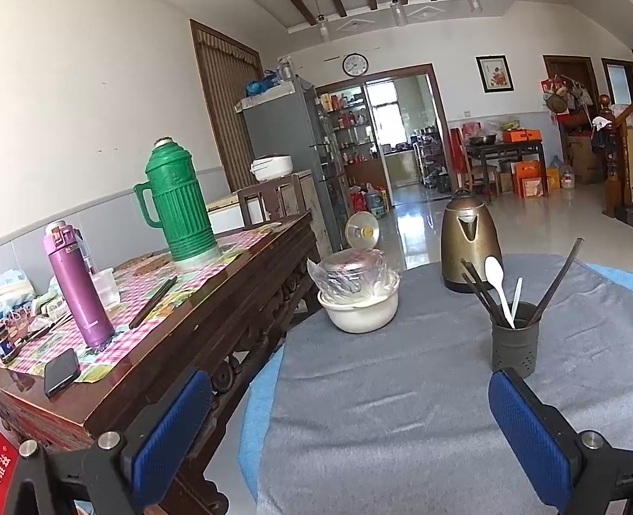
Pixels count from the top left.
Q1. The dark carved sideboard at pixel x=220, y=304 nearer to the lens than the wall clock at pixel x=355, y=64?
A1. yes

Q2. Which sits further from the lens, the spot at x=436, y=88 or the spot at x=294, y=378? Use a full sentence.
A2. Comparing the spot at x=436, y=88 and the spot at x=294, y=378, the more distant object is the spot at x=436, y=88.

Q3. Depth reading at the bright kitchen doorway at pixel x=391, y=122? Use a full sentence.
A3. The distance from the camera to the bright kitchen doorway at pixel x=391, y=122 comes out to 4.3 m.

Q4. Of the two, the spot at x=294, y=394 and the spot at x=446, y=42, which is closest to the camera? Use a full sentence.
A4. Measured from the camera, the closer of the spot at x=294, y=394 and the spot at x=446, y=42 is the spot at x=294, y=394.

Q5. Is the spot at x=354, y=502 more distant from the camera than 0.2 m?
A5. yes

